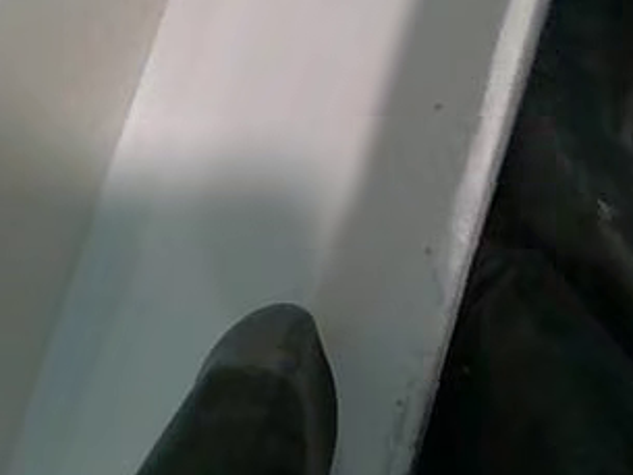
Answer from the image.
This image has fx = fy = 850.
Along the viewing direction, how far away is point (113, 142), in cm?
Maybe 15.1 cm.
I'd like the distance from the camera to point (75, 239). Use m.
The camera is 0.148 m from point (75, 239).
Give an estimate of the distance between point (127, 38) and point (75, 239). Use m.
My estimate is 0.037 m.
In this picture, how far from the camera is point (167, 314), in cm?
14.1 cm or so.
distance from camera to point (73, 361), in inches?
5.7 in from the camera.
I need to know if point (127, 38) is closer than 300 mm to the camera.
Yes
